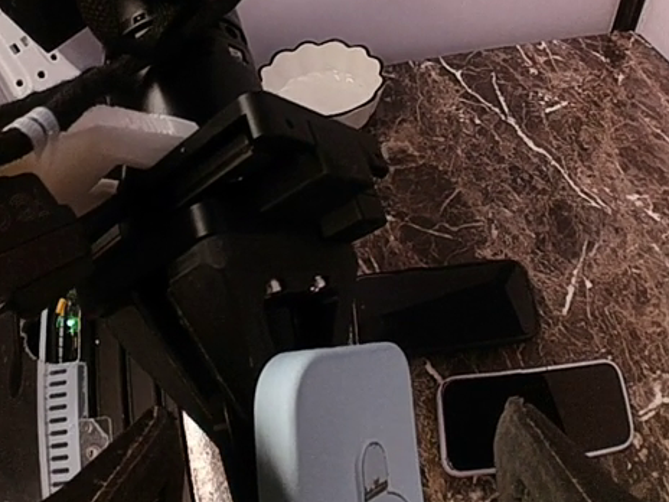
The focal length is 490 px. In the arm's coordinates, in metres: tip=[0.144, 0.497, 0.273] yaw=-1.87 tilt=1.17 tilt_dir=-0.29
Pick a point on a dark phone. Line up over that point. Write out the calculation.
Dark phone: at (477, 305)
Spot straight below the gripper: (342, 453)
Gap right in the picture ≈ 0.105 m
Gap up in the picture ≈ 0.156 m
Picture right, in the arm's axes = (cos(yaw), sin(yaw)) = (cos(-1.87), sin(-1.87)) = (-0.295, -0.956)
Picture up, in the arm's axes = (-sin(yaw), cos(yaw)) = (0.956, -0.295)
Move = gap right × picture right + gap up × picture up = 0.105 × (-0.295, -0.956) + 0.156 × (0.956, -0.295) = (0.118, -0.146) m
New position = tip + move = (0.144, 0.497) + (0.118, -0.146) = (0.262, 0.351) m
Distance to move = √(0.118² + (-0.146)²) = 0.188 m
Lined up before moving (within 0.02 m)? 0.188 ≥ 0.02, so no
